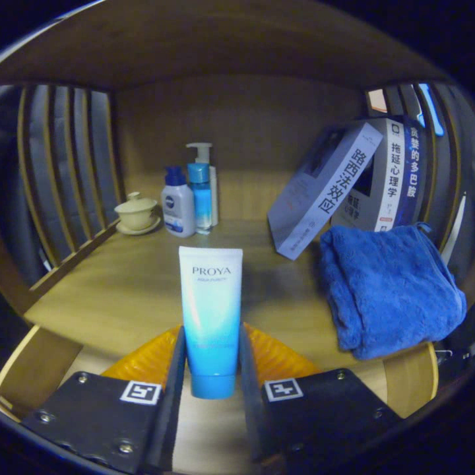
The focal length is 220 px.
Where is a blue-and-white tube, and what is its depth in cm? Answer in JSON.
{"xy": [210, 316], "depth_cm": 11.9}
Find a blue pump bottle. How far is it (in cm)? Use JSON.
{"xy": [200, 188], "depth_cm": 35.4}
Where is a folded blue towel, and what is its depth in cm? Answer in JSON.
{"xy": [386, 290], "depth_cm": 14.2}
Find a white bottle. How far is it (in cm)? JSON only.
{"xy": [178, 210], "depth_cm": 35.6}
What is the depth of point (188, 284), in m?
0.120
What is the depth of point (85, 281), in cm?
27.2
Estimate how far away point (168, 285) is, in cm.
26.6
